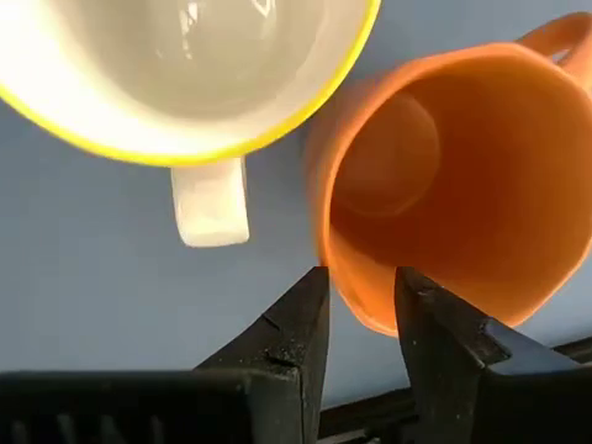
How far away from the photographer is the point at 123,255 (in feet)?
0.672

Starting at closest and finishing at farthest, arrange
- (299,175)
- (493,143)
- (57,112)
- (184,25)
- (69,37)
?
(57,112) < (69,37) < (493,143) < (184,25) < (299,175)

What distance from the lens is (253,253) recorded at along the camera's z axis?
0.211 m

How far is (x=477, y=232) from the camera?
0.520ft

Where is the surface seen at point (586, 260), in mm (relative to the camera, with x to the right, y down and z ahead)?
(191, 26, 244)

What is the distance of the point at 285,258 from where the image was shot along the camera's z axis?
214 mm

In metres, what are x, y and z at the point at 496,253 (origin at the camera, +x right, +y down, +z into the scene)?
(0.076, 0.012, 0.146)

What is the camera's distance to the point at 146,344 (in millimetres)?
223

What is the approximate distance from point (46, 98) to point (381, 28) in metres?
0.148

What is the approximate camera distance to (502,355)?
0.196 ft

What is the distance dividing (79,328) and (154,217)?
73 mm

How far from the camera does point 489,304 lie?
132 millimetres

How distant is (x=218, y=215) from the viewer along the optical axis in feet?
0.395

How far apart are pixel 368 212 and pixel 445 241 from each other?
1.77 inches

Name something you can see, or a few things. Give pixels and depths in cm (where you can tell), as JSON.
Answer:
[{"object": "yellow-rimmed cream mug", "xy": [152, 62]}, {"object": "plain orange mug", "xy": [465, 173], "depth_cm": 17.3}]

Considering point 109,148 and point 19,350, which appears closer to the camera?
point 109,148

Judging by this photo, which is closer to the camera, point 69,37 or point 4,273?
point 69,37

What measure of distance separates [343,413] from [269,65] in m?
0.203
